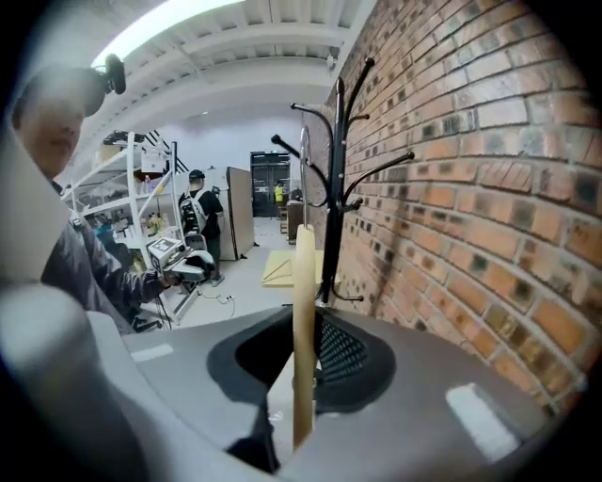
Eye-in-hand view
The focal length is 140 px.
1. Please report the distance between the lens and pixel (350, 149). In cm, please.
Roughly 83.3 cm.
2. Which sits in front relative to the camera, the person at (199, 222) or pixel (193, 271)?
I'd say pixel (193, 271).
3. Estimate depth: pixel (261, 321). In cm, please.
Maybe 7.8 cm.
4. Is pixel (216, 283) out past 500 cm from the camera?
no
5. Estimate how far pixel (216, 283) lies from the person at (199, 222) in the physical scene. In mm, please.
approx 1038 mm
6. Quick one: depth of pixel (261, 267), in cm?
Estimated at 255.5 cm.
